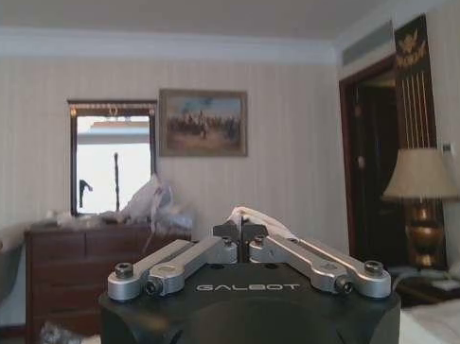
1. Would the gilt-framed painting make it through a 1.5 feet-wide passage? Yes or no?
no
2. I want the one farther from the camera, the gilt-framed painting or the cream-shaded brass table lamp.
gilt-framed painting
